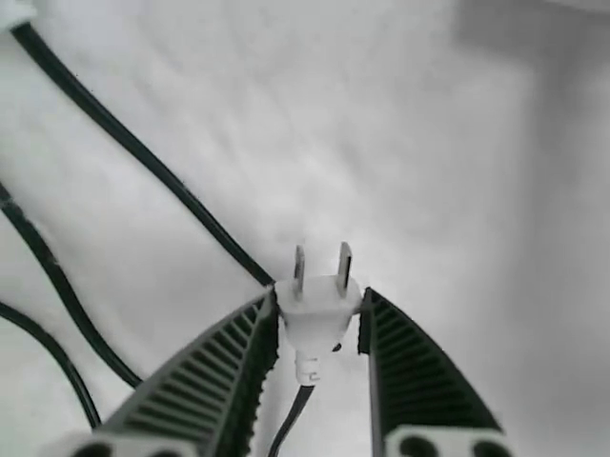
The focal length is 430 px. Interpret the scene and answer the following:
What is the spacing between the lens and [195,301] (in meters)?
0.145

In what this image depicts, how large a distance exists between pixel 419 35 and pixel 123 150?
8.3 cm

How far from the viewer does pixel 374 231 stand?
5.25 inches

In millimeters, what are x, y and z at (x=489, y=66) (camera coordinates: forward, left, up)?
(110, -49, 40)

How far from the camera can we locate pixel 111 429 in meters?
0.080

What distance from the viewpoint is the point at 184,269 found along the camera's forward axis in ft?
0.455

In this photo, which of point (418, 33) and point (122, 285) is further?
point (122, 285)

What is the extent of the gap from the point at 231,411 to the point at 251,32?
0.086 meters

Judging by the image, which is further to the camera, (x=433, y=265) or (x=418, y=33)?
(x=433, y=265)

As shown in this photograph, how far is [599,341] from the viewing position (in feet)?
0.524

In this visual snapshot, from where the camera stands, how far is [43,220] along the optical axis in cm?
12.9

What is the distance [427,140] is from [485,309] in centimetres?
6.8

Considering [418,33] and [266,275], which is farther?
[266,275]

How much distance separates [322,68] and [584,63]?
6.7 cm

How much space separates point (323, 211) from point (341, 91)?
0.035 metres

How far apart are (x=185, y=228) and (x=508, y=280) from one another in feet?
0.349

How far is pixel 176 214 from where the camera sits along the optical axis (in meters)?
0.129

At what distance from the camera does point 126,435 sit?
3.06 inches

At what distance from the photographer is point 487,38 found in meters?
0.107

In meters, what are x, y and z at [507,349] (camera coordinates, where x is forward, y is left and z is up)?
(0.160, -0.078, -0.046)

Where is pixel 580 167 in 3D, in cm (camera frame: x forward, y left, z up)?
(12.5, -8.2, 1.7)
